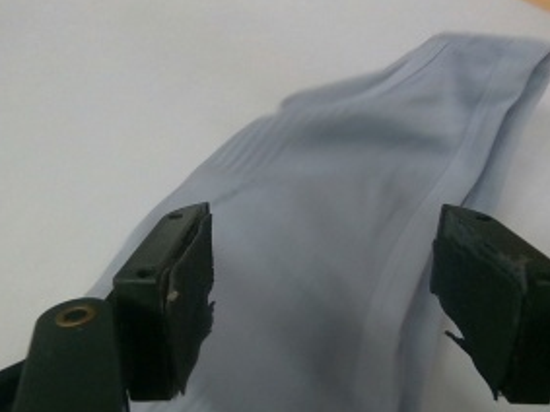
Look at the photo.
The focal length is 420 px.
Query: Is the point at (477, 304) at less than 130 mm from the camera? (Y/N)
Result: Y
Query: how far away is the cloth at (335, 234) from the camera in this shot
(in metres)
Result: 0.187 m, roughly.
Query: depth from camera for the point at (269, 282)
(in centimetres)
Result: Somewhere near 18.2 cm.
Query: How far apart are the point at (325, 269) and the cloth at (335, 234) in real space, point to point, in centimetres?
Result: That's roughly 1.7 cm.
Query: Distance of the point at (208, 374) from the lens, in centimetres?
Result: 17.1 cm.
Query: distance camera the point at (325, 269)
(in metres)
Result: Depth: 0.181 m.
